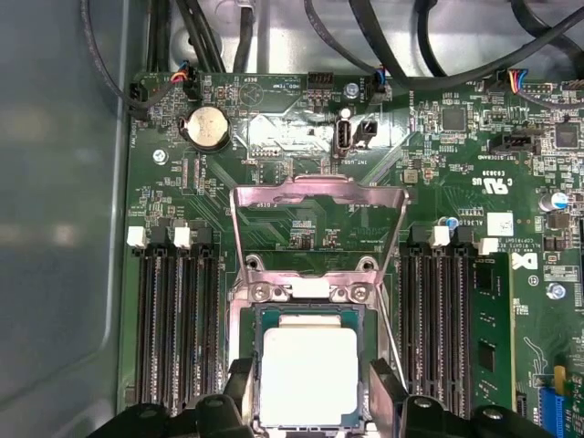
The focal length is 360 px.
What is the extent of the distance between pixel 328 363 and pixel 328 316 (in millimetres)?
21

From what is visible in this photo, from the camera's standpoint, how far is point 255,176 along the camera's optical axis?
178 millimetres

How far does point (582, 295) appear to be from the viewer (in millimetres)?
175

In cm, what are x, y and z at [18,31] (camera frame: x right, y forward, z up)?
(-8.3, 10.9, 5.8)

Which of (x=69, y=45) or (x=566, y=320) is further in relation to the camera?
(x=566, y=320)

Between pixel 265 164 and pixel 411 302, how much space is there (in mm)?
97

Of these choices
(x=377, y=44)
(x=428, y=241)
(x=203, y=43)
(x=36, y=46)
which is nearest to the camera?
(x=36, y=46)

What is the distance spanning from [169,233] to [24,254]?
0.219ft

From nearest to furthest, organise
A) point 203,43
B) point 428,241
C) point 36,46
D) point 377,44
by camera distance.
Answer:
point 36,46 → point 377,44 → point 428,241 → point 203,43

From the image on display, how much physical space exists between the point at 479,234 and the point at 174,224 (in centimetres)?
14.9

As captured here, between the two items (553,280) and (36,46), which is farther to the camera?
(553,280)

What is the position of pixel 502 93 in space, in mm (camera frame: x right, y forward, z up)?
(109, 183, 66)

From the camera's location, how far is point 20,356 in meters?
0.111

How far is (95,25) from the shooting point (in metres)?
0.151

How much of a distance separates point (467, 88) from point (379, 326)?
0.128 metres

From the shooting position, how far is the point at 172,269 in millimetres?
171

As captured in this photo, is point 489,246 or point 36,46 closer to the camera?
point 36,46

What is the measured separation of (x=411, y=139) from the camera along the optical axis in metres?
0.181

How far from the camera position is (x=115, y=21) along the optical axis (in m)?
0.167

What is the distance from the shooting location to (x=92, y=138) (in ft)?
0.497

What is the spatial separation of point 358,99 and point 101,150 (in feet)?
0.405

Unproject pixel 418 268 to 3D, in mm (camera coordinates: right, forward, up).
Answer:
(61, 172, -22)

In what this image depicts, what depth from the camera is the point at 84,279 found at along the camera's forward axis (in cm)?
14.6
